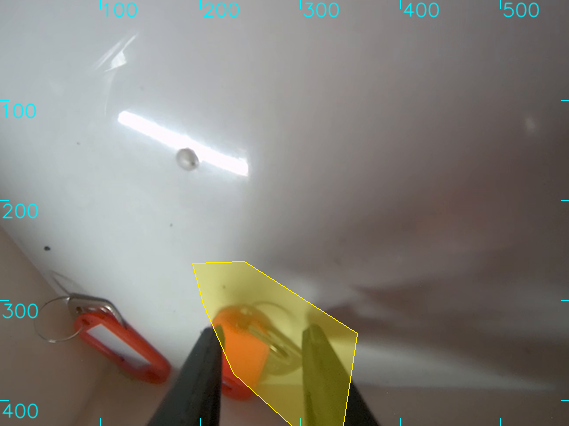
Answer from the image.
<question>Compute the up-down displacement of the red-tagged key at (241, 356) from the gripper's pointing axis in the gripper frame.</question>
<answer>Down by 0.010m</answer>
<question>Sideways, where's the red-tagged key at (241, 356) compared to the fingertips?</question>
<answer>Left by 0.006m</answer>
